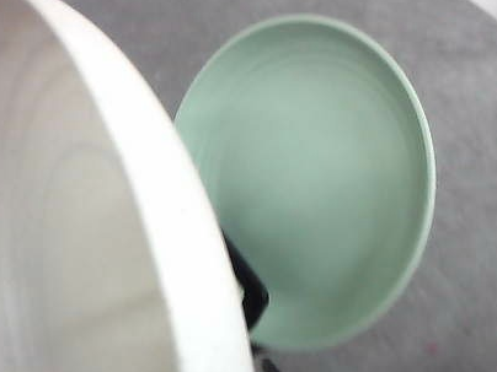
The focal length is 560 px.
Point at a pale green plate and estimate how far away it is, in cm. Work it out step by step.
Pixel: (303, 125)
Edge pixels: (264, 21), (372, 320)
Span in the image = sqrt((372 - 264)**2 + (320 - 21)**2) = 318 px
Real span ~ 19.3 cm
Distance = focal length * real span / span in the image = 560 * 19.3 / 318 = 34.0 cm
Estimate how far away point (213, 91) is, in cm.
37.8
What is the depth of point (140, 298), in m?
0.167
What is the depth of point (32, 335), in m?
0.232
